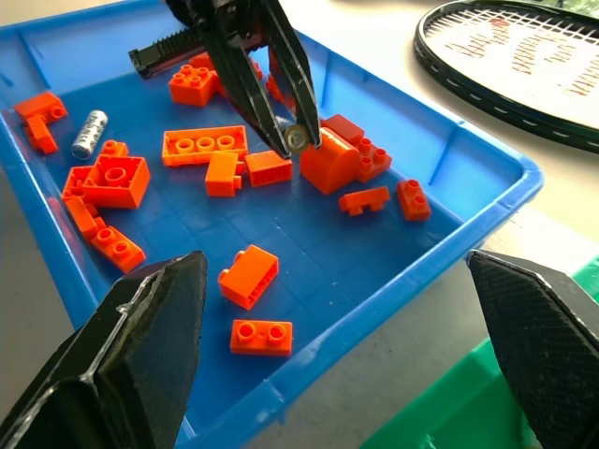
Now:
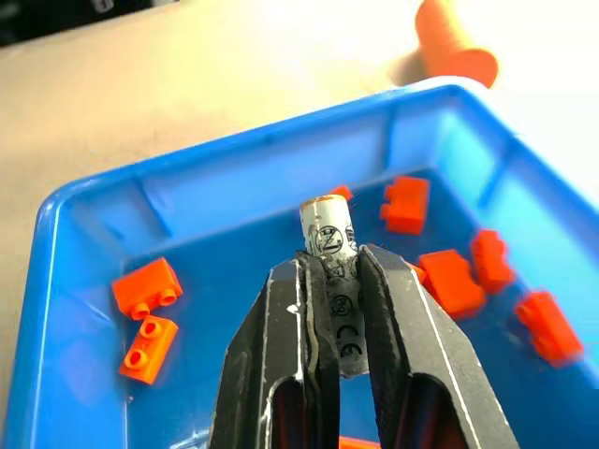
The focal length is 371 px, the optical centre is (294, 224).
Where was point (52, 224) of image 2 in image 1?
out of view
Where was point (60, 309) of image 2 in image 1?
out of view
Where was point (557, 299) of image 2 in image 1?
hidden
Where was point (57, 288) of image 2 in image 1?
out of view
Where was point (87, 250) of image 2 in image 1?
out of view
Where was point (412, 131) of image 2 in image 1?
hidden
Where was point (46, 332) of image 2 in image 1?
out of view
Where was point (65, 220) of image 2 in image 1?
out of view
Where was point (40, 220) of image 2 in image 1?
out of view
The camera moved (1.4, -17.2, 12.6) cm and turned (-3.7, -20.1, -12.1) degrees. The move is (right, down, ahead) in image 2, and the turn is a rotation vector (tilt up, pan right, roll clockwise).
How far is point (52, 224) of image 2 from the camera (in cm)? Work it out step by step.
Match in image 1: out of view, so can't triangulate
Depth ≈ 17.5 cm
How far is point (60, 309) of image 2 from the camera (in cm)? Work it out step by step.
Match in image 1: out of view, so can't triangulate
Depth ≈ 15.4 cm
